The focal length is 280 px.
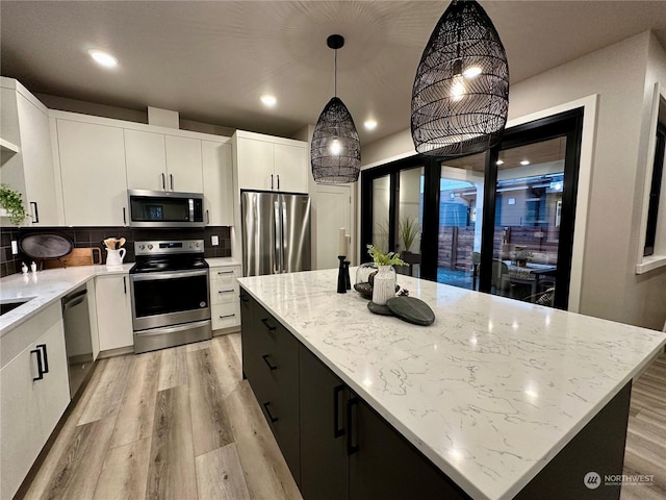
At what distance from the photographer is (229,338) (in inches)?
130

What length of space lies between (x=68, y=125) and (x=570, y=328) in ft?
13.6

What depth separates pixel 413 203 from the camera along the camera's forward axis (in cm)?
396

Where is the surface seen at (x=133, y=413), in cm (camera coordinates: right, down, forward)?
(-141, 115, 197)

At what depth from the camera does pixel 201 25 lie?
188cm

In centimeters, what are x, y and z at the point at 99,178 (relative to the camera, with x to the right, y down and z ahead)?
(-239, -73, 286)

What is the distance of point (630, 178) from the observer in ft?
6.59

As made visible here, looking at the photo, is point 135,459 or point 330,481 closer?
point 330,481

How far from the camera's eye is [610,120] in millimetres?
2094

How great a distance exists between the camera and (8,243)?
8.18 feet

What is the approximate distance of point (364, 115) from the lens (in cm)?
345

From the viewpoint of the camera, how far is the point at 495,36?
3.39 ft

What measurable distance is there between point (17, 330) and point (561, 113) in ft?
12.7

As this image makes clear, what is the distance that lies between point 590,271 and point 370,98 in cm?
255

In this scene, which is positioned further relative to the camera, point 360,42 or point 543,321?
point 360,42

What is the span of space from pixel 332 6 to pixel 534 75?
6.51 ft

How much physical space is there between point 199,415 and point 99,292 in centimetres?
163

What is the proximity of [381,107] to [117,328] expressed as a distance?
363cm

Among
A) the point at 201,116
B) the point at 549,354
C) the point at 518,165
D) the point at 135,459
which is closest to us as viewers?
the point at 549,354

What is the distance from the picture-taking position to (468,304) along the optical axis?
1536 millimetres

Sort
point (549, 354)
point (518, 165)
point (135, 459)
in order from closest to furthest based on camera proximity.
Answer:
point (549, 354) → point (135, 459) → point (518, 165)

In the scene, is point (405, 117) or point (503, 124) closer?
point (503, 124)

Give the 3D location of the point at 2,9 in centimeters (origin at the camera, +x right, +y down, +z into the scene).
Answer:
(-200, -145, 170)
